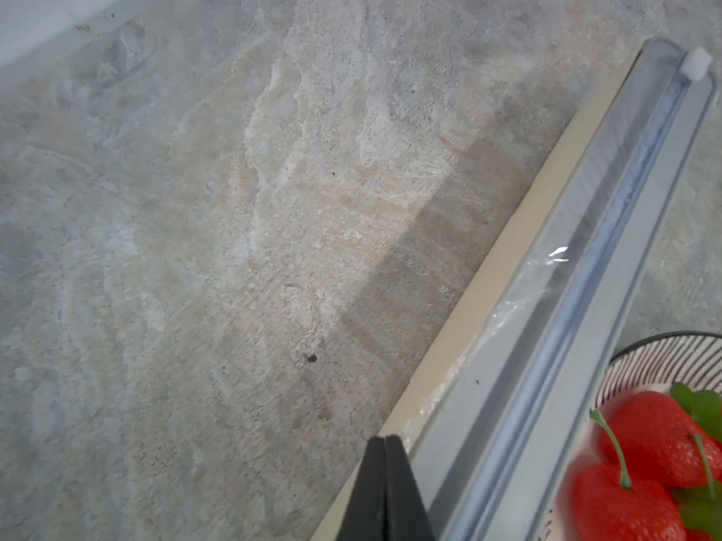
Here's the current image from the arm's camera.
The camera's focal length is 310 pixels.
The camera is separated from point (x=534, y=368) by 0.108 metres.
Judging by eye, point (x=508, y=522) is 0.093 metres from the camera.
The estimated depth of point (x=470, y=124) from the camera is 0.213 metres.
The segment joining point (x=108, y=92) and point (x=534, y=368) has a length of 0.264 metres.
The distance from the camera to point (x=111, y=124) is 0.188 metres.
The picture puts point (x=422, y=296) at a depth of 0.174 metres.
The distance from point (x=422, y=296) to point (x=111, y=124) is 0.200 metres.
